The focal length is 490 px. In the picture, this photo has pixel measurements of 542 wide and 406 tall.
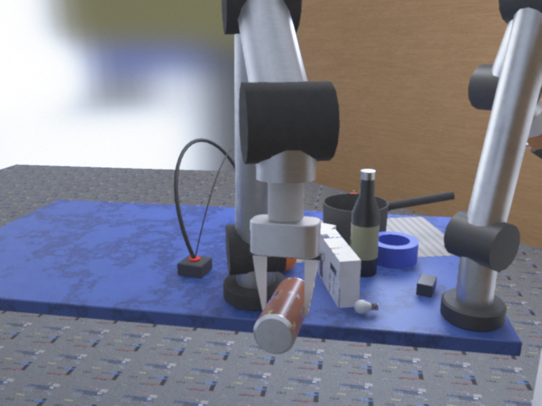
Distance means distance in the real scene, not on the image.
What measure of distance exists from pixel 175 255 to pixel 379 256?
0.485 m

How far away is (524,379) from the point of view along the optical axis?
2.109 m

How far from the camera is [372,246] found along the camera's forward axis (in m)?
1.046

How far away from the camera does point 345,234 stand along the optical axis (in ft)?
4.024

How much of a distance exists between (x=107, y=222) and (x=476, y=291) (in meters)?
1.023

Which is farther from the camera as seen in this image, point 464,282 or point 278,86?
point 464,282

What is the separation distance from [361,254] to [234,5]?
0.589m

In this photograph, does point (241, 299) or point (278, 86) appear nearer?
point (278, 86)

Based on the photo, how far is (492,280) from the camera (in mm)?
849

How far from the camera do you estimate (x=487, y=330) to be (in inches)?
33.29

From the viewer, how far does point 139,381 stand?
211.8 centimetres

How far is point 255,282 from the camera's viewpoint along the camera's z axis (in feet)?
3.068

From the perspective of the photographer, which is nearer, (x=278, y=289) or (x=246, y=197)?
(x=278, y=289)

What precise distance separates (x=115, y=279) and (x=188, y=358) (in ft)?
4.390

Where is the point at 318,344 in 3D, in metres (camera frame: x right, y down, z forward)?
(0.229, 0.688, 2.382)

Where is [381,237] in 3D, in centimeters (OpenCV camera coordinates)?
(26.7, 8.2, 117.8)

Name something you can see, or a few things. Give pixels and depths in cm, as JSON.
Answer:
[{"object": "bulb", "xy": [365, 306], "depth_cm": 90.1}, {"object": "can", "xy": [281, 317], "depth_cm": 58.8}, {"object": "box", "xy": [339, 269], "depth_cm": 91.1}]

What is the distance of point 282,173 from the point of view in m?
0.579
